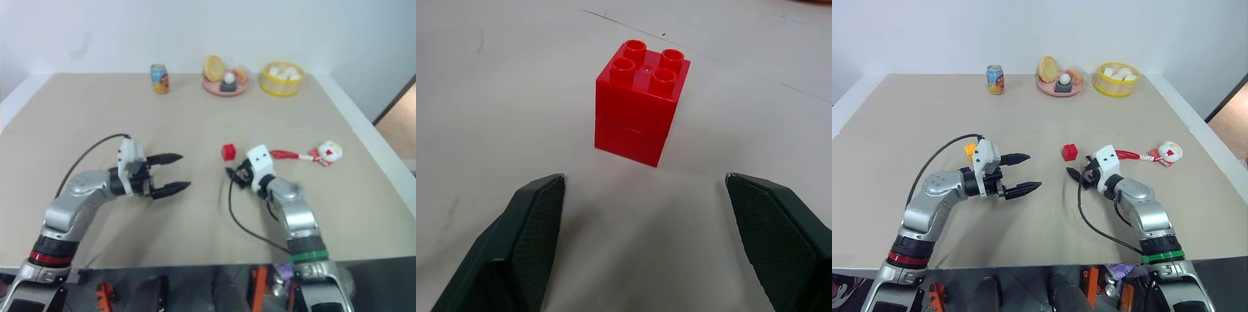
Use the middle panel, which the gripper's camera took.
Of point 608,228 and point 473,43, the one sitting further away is point 473,43.
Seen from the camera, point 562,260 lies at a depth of 8.5 centimeters.
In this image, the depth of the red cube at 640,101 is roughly 9.1 centimeters.
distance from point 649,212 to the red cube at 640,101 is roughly 4.3 centimeters
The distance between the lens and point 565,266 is 8.4 centimeters.
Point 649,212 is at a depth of 10.0 centimeters.
